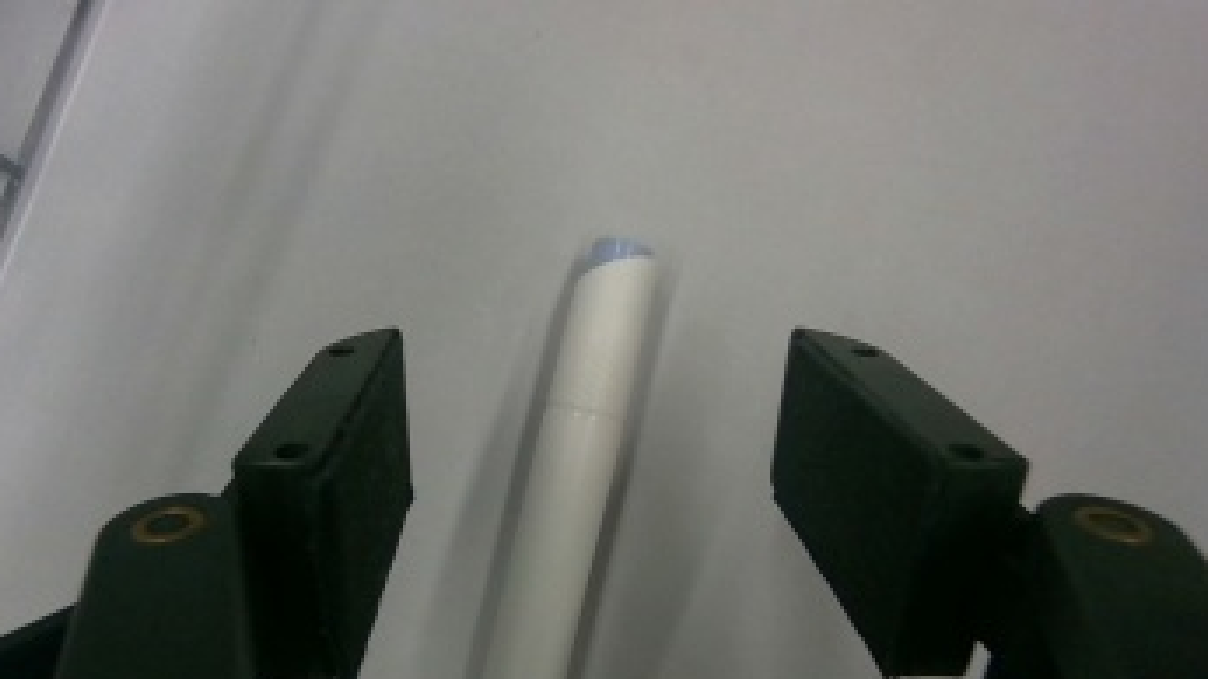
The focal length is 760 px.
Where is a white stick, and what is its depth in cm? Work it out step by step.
Position in the image: (582, 428)
Endpoints: (518, 535), (593, 553)
Apparent span = sqrt((593 - 518)**2 + (553 - 535)**2) = 77 px
Real span ~ 1.2 cm
Distance = focal length * real span / apparent span = 760 * 1.2 / 77 = 11.8 cm
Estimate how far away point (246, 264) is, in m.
0.132
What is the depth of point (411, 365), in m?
0.129
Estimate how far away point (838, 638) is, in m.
0.124
